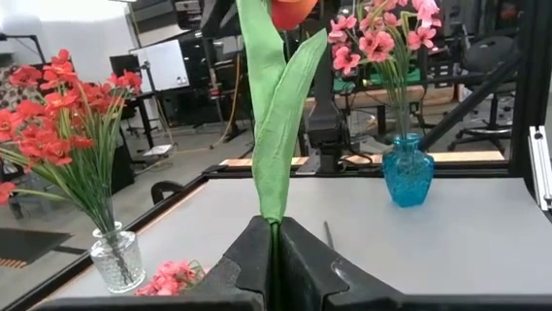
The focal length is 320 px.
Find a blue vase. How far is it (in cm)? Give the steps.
Position in the image: (406, 163)
Edge pixels: (399, 137), (419, 204)
Size in pixels = sqrt((419 - 399)**2 + (204 - 137)**2) = 70 px
Actual size ~ 12.8 cm
Distance = focal length * actual size / size in pixels = 320 * 12.8 / 70 = 58.5 cm
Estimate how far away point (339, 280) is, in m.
0.063
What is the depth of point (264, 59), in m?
0.119
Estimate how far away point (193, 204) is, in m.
0.774
